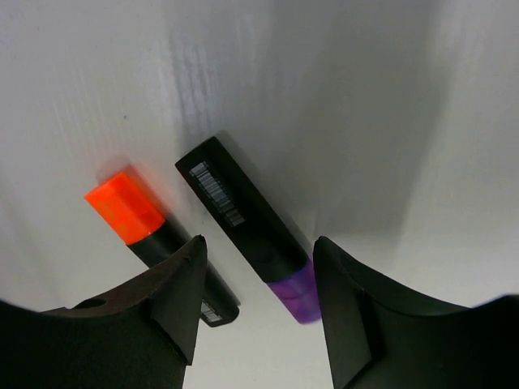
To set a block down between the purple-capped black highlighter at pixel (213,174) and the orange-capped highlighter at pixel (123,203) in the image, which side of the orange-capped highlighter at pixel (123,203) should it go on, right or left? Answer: Right.
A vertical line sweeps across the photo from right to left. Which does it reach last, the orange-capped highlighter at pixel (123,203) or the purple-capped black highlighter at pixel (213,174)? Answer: The orange-capped highlighter.
